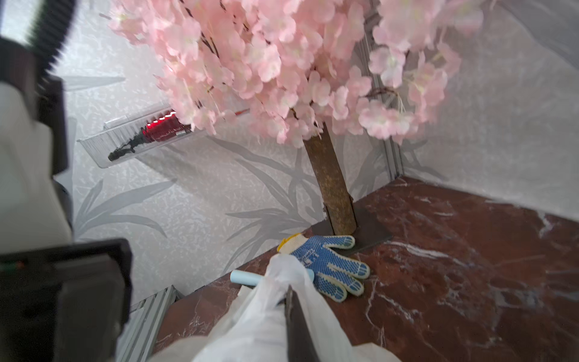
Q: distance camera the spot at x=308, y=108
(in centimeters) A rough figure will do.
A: 31 cm
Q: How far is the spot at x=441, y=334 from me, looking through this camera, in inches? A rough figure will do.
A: 10 in
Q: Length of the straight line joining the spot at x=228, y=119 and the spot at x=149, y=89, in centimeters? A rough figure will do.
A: 30 cm
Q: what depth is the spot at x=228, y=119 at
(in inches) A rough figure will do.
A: 11 in
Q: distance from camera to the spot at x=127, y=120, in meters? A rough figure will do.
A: 0.44 m
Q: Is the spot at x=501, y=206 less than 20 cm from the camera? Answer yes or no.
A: no
